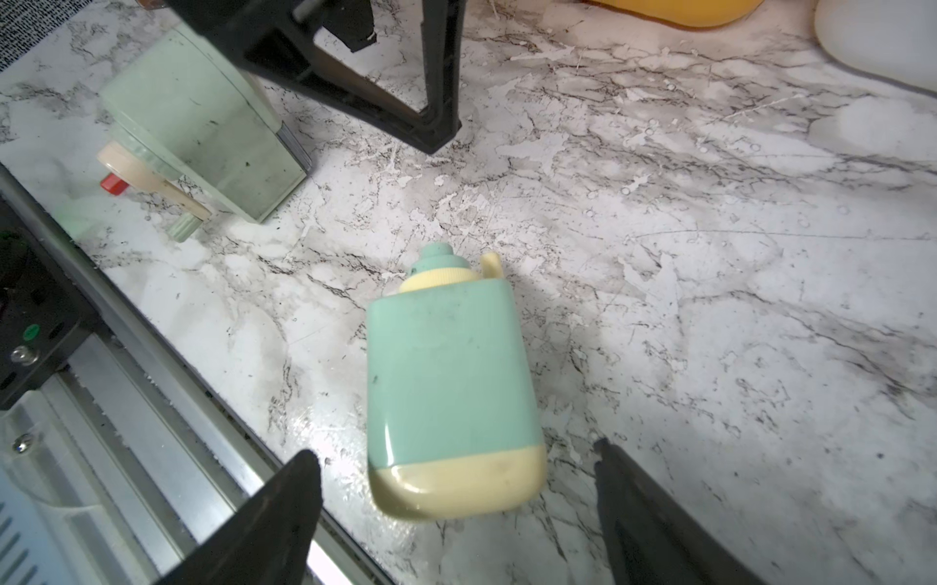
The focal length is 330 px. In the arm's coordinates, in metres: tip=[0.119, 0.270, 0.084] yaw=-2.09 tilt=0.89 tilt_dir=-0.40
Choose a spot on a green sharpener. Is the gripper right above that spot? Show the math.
Green sharpener: at (450, 385)
Going straight down, the gripper lands at: (458, 470)
Error right in the image ≈ -0.003 m
Error up in the image ≈ 0.023 m
Image right, in the arm's axes = (cos(yaw), sin(yaw)) = (cos(-2.09), sin(-2.09)) = (-0.496, -0.868)
Image up, in the arm's axes = (-sin(yaw), cos(yaw)) = (0.868, -0.496)
Move = error right * image right + error up * image up = -0.003 * (-0.496, -0.868) + 0.023 * (0.868, -0.496) = (0.021, -0.009) m
Target = tip + move = (0.119, 0.270) + (0.021, -0.009) = (0.140, 0.261) m
Distance to move = sqrt(0.021^2 + (-0.009)^2) = 0.023 m
Lined up (within 0.02 m)? 0.023 >= 0.02, so no
